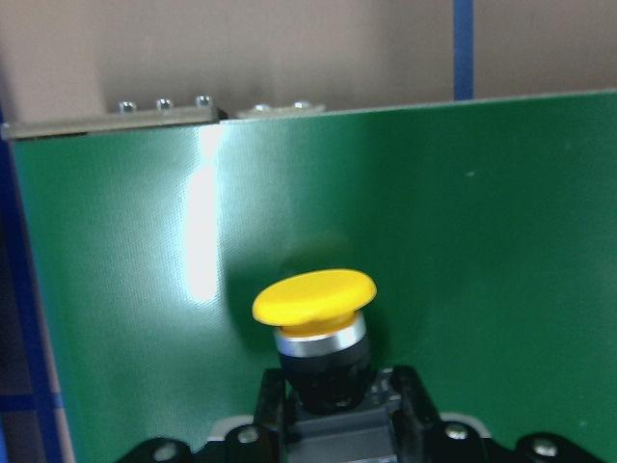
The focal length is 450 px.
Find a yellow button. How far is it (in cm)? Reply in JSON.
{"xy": [315, 303], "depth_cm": 14.2}
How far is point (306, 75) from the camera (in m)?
0.225
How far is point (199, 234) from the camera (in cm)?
16.7
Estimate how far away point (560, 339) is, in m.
0.175
